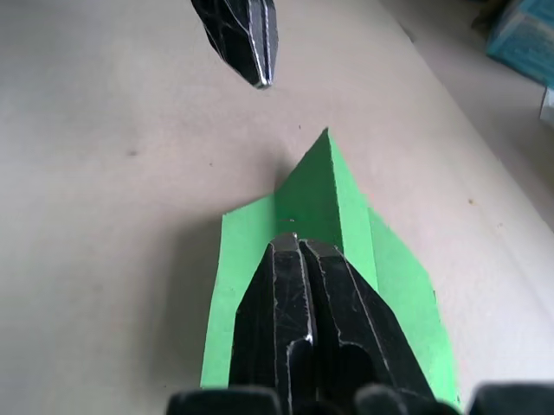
Estimate how far the spot at pixel (383, 215) lies from the spot at pixel (78, 393) in the physical scene.
18.0 centimetres
Who's farther from the camera here, the spot at pixel (353, 222) or the spot at pixel (383, 215)?
The spot at pixel (383, 215)
The spot at pixel (78, 393) or the spot at pixel (413, 126), which one's closer?
The spot at pixel (78, 393)
Determine whether the spot at pixel (33, 342) is positioned farther from the camera than the spot at pixel (128, 281). True or false?
False
